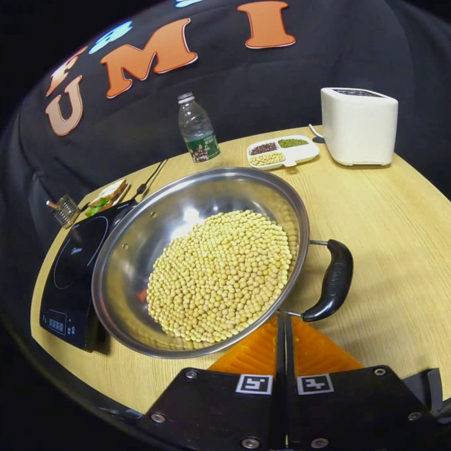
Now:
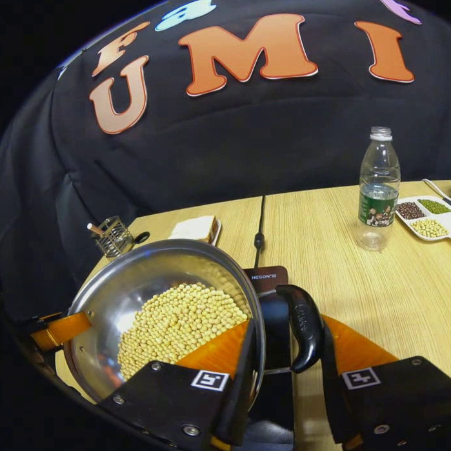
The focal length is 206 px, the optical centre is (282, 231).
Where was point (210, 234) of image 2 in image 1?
[116, 192]
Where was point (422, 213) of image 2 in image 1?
[274, 149]
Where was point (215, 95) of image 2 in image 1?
[126, 93]
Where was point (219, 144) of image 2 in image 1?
[133, 127]
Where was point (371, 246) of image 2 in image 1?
hidden
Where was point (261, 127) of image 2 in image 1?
[159, 108]
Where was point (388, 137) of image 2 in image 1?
[190, 97]
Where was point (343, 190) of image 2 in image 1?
[224, 145]
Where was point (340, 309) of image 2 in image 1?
hidden
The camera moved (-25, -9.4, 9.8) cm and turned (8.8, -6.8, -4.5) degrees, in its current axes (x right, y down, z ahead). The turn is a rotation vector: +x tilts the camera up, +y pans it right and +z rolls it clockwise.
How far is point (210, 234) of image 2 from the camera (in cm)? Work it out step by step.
Same point in image 1: (116, 192)
Lens distortion: too large to triangulate
Depth by eye ≈ 36.4 cm
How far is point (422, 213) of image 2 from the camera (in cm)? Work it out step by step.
Same point in image 1: (274, 149)
Lens distortion: too large to triangulate
Depth by eye ≈ 36.5 cm
